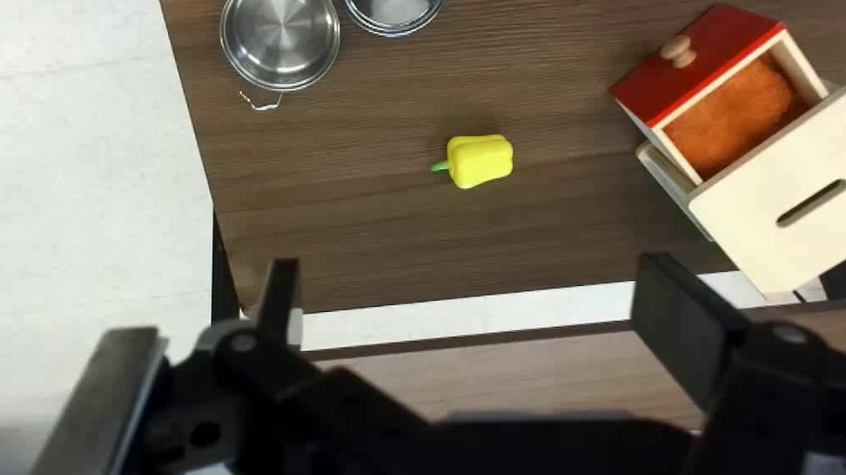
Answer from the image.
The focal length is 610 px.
Ignore everything else; how wide is the yellow toy pepper near (479, 161)?
Answer: around 4.9 centimetres
closest to cam between the open drawer near (711, 53) and the yellow toy pepper near (479, 161)?
Answer: the open drawer
how long the yellow toy pepper near (479, 161) is?
Answer: around 7.7 centimetres
